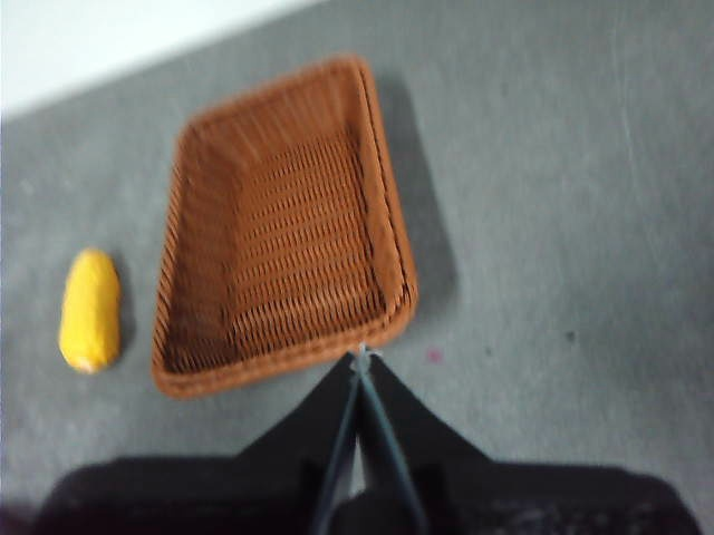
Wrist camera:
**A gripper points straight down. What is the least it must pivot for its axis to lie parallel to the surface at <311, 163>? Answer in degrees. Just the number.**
87

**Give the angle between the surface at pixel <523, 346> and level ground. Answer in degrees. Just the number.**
0

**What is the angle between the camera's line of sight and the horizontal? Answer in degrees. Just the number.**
54

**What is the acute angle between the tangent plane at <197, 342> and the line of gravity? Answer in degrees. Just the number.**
22

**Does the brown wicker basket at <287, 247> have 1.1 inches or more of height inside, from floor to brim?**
Yes

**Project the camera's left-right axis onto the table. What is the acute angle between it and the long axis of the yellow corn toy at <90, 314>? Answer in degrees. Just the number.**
74

